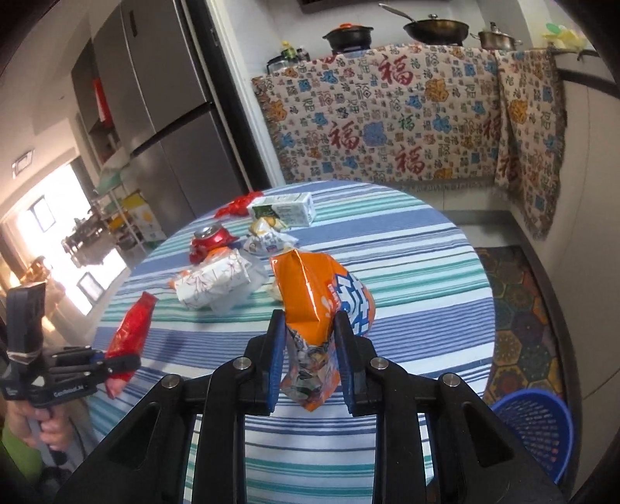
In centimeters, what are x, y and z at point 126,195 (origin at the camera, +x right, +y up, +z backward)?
(-158.1, 53.0, -159.7)

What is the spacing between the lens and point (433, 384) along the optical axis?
65 millimetres

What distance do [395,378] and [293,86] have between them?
0.97 metres

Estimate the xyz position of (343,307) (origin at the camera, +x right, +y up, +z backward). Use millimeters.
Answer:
(20, -28, -125)

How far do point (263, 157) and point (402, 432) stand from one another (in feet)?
3.37

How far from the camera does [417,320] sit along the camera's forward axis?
0.21 meters

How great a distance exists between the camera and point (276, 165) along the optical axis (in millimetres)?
988

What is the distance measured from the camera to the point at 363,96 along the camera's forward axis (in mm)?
707

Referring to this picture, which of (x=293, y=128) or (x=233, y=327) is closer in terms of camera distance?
(x=233, y=327)

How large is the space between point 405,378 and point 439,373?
0.461 ft

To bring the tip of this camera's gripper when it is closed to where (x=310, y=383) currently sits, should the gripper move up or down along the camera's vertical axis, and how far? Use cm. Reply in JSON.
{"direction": "down", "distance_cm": 2.7}

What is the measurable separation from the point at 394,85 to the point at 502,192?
22.85 inches

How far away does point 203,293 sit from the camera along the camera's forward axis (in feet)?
0.80

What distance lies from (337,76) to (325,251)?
0.73 metres

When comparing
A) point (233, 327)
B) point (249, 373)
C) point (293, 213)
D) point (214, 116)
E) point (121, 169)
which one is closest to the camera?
point (249, 373)

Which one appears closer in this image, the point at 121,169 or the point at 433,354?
the point at 433,354

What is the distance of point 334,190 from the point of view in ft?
1.66

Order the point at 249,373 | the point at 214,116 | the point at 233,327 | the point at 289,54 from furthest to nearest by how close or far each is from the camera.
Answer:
the point at 289,54
the point at 214,116
the point at 233,327
the point at 249,373

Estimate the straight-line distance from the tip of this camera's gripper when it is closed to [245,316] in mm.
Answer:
171

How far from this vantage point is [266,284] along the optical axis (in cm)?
31.4

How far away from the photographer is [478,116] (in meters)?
0.60

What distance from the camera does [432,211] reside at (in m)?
0.35

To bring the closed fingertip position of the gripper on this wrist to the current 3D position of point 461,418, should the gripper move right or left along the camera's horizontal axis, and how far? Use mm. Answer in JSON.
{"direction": "right", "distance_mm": 41}

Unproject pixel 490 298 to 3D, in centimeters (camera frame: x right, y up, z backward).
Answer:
(19.9, -4.6, -20.0)

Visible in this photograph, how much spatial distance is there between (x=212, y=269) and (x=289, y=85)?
2.762 feet

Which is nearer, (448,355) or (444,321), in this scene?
(448,355)

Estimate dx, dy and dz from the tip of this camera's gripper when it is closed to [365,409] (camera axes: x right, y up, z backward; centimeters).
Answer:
(1.7, -1.1, 6.7)
